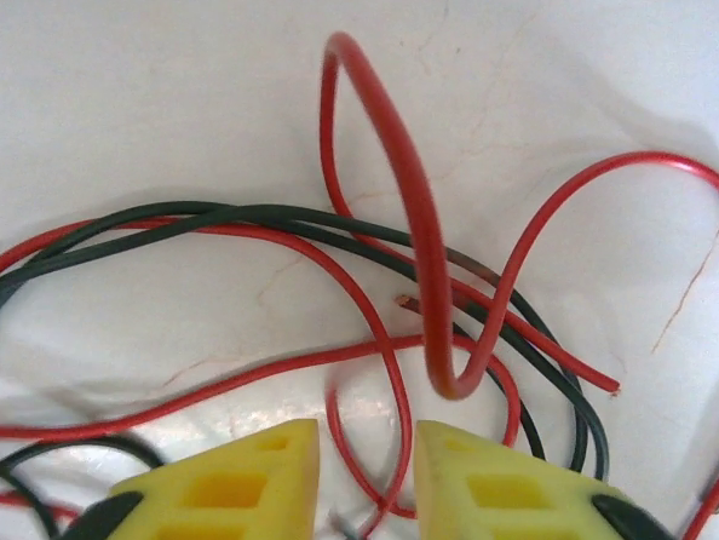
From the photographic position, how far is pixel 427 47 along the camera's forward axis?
0.375ft

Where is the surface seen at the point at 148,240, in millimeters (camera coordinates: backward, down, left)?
(-113, -7, 50)

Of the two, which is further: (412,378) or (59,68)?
(412,378)

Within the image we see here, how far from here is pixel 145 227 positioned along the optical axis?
11.4cm

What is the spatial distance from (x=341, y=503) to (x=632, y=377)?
0.305ft

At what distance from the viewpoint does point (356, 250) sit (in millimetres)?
119

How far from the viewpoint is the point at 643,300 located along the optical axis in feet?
0.44

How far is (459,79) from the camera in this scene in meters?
0.12

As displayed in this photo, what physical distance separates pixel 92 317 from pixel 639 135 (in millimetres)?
148

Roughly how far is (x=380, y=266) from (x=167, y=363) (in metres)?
0.06

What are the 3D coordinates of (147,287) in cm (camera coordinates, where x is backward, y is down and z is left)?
(-11.7, 0.4, 5.3)

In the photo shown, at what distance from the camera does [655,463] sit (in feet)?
0.48

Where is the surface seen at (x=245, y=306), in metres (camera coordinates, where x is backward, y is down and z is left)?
(-0.121, 0.009, 0.029)

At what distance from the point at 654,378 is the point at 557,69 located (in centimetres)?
9.3

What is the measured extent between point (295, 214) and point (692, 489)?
152mm

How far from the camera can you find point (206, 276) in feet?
0.39

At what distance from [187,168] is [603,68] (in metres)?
0.11

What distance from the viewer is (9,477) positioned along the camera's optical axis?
0.398 ft

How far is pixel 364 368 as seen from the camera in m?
0.13
